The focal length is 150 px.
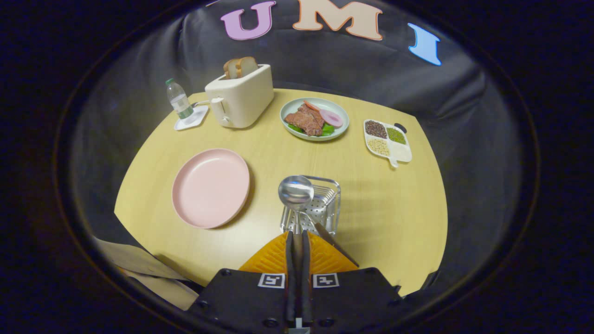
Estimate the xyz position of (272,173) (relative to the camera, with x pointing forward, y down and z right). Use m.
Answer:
(0.353, 0.001, -0.065)

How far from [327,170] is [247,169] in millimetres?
183

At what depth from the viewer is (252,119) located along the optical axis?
1.330ft

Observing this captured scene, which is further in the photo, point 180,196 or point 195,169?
point 195,169

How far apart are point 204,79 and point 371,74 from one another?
87.5 centimetres

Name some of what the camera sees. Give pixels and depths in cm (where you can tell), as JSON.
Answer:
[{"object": "small white tray", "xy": [191, 118], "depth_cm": 43.0}, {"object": "wire cutlery holder", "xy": [311, 205]}, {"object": "white divided dish", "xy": [387, 141], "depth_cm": 38.3}, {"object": "yellow bench", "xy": [390, 204], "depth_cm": 31.4}, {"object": "pink plate", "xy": [210, 188], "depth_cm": 31.7}, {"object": "water bottle", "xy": [179, 103]}]

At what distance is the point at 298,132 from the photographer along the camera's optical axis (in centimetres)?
37.0

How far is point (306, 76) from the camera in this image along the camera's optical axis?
553 mm

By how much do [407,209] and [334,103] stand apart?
1.399 feet

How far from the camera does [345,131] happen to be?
0.42 meters

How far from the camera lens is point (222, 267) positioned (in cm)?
22.9

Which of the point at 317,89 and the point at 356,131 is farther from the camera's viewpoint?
the point at 317,89

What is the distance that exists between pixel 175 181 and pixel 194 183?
2.20 inches

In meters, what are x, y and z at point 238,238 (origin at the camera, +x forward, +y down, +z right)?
(0.270, 0.157, -0.129)

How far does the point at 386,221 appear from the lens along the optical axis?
294 mm

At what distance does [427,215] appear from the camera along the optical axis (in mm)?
293

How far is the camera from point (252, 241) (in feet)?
0.89

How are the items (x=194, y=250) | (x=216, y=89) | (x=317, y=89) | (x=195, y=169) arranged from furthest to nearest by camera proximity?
(x=317, y=89) → (x=195, y=169) → (x=216, y=89) → (x=194, y=250)
